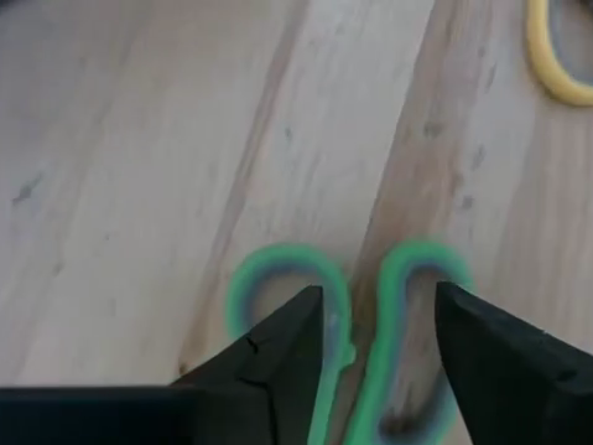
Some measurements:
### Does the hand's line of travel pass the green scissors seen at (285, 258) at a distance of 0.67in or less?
no

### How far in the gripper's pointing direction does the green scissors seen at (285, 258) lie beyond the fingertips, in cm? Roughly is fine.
roughly 2cm

